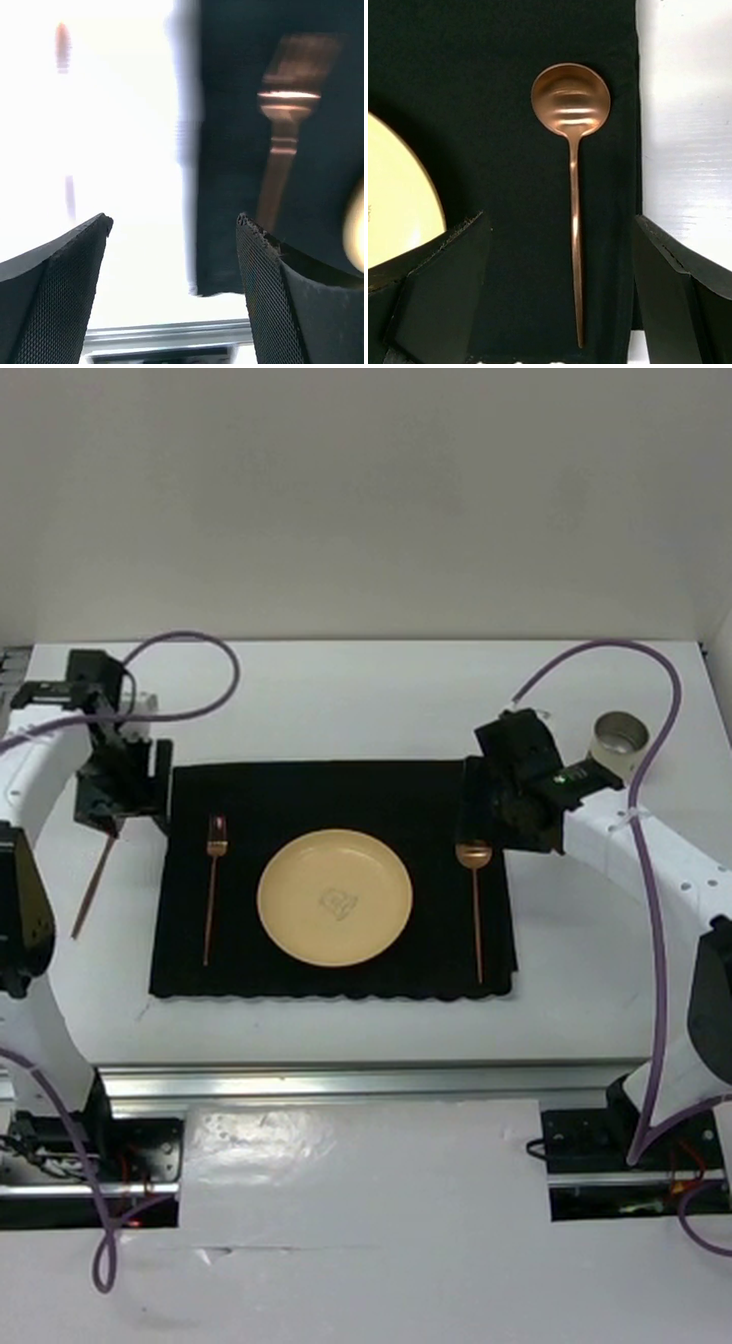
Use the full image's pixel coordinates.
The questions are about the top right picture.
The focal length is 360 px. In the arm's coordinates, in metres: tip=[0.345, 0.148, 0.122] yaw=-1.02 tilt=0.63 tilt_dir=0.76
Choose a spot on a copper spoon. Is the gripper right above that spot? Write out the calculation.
Copper spoon: at (574, 188)
Spot straight below the gripper: (587, 168)
Gap right in the image ≈ -0.007 m
Gap up in the image ≈ -0.013 m
Image right, in the arm's axes = (cos(yaw), sin(yaw)) = (cos(-1.02), sin(-1.02)) = (0.523, -0.852)
Image up, in the arm's axes = (-sin(yaw), cos(yaw)) = (0.852, 0.523)
Move = gap right × image right + gap up × image up = -0.007 × (0.523, -0.852) + (-0.013) × (0.852, 0.523) = (-0.015, -0.001) m
Target = tip + move = (0.345, 0.148) + (-0.015, -0.001) = (0.330, 0.147) m
Length of the move = √((-0.015)² + (-0.001)²) = 0.015 m
Lined up (within 0.02 m)? 0.015 < 0.02, so yes
